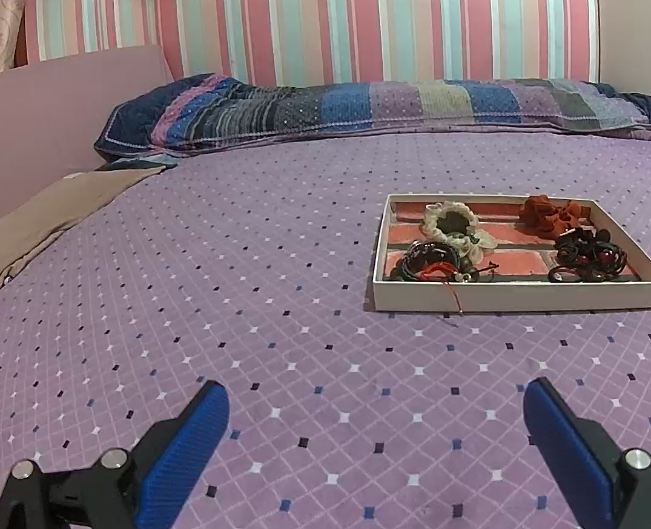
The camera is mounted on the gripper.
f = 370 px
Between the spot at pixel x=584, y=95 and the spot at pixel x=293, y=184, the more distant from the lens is the spot at pixel x=584, y=95.
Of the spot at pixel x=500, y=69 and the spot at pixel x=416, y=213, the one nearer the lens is the spot at pixel x=416, y=213.
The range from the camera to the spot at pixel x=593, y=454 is 0.052 metres.
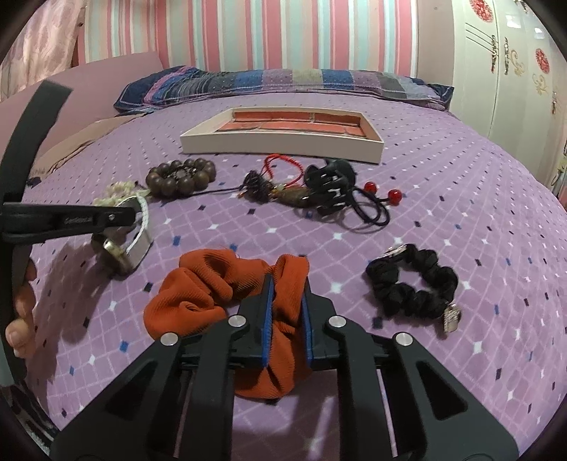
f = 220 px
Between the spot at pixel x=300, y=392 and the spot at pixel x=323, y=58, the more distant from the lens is the spot at pixel x=323, y=58.
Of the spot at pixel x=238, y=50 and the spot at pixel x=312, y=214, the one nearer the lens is the spot at pixel x=312, y=214.
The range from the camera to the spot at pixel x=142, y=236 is 0.152 metres.
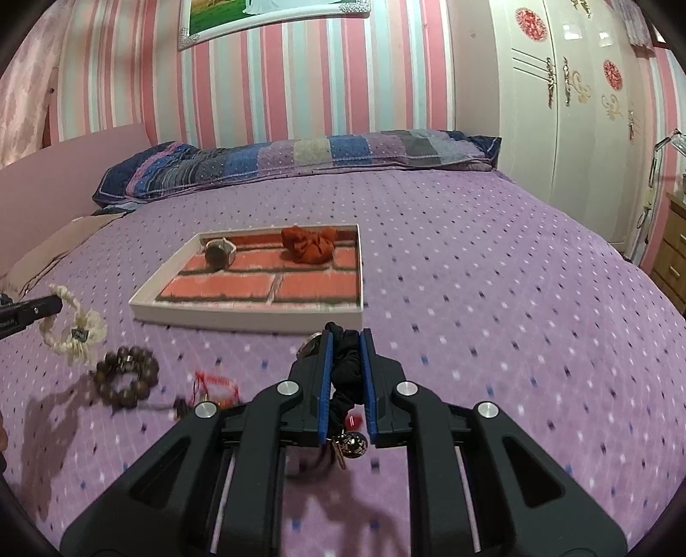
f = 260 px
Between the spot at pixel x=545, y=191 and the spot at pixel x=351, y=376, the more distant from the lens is the spot at pixel x=545, y=191.
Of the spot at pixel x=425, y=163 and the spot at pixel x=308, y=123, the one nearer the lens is the spot at pixel x=425, y=163.
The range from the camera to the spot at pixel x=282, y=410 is 0.066 metres.
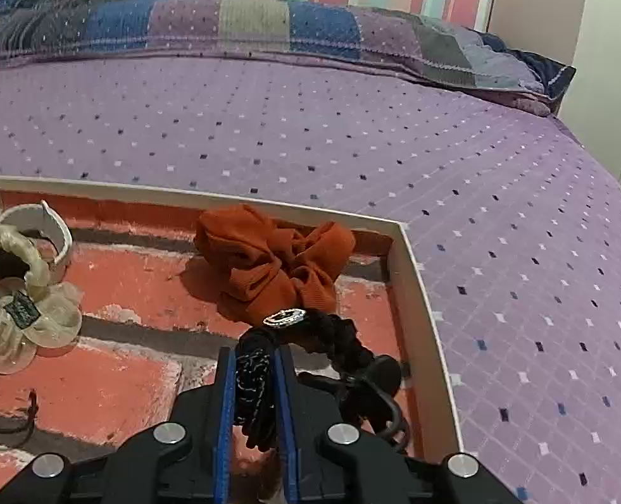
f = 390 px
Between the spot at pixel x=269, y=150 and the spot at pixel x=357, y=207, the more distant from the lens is the spot at pixel x=269, y=150.
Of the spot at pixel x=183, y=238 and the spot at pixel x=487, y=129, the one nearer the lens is the spot at pixel x=183, y=238.
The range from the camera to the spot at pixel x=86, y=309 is 0.201 metres.
